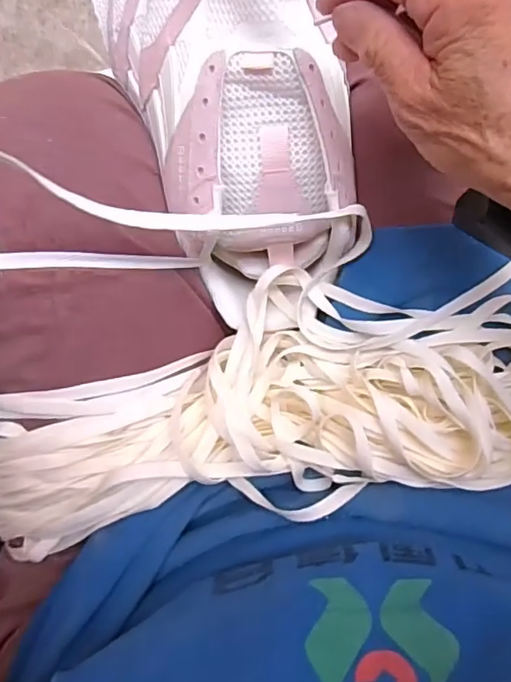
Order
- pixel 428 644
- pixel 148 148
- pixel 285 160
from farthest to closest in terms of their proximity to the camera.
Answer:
pixel 148 148 > pixel 285 160 > pixel 428 644

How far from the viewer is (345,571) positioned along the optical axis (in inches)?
10.77

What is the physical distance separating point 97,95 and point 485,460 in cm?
29.1

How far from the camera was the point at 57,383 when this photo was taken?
0.317 meters

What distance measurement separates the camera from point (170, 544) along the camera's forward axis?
0.333 meters

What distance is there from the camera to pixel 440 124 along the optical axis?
19.4 centimetres

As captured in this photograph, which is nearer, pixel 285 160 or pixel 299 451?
pixel 285 160

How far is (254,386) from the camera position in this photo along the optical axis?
1.125ft

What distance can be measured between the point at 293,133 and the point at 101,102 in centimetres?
10.8

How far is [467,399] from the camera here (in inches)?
11.72

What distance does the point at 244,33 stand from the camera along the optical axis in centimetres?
26.0

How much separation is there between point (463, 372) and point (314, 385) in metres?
0.095

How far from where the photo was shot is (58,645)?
32.7 cm

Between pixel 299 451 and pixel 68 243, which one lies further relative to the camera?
pixel 299 451

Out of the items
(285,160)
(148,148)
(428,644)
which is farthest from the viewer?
(148,148)

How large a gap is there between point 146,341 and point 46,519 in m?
0.108

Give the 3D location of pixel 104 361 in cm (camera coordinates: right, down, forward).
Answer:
(-8.2, 1.0, 32.1)

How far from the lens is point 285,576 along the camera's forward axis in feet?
0.908

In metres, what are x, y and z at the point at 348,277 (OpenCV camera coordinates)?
(0.057, -0.039, 0.325)

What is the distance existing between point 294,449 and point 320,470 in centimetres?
2.0

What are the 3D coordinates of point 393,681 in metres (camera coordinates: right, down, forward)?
(0.057, 0.136, 0.235)

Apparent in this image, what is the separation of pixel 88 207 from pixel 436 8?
0.161 metres

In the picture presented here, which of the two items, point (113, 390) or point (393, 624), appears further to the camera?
point (113, 390)
